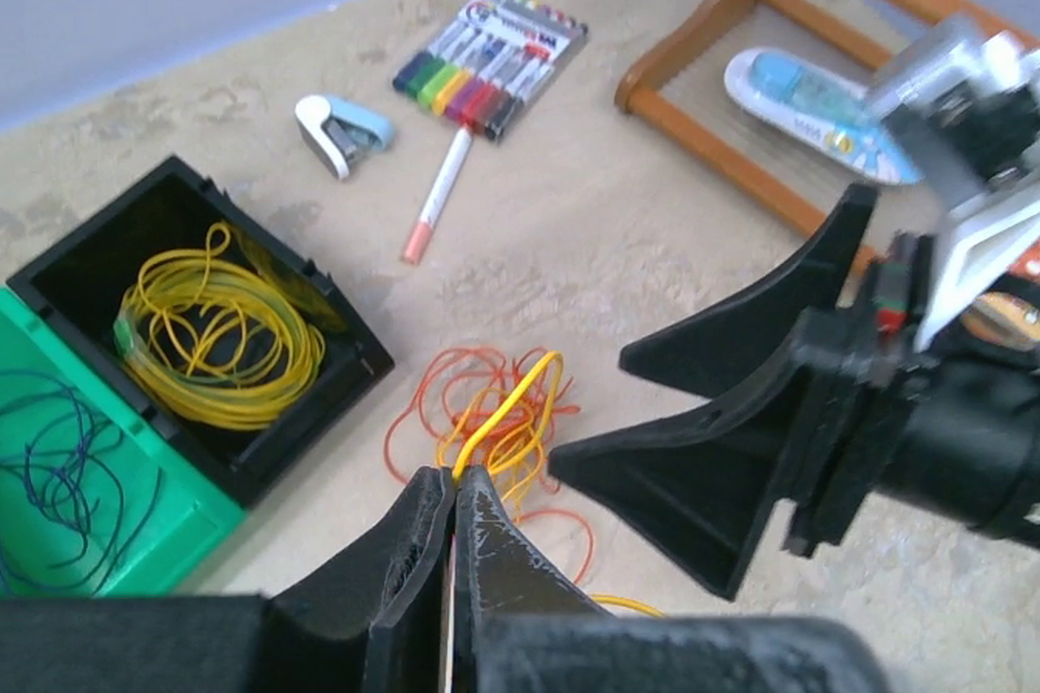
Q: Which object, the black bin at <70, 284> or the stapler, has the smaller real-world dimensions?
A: stapler
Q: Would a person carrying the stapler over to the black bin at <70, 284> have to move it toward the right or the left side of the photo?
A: left
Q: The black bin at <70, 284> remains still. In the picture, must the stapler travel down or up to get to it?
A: down
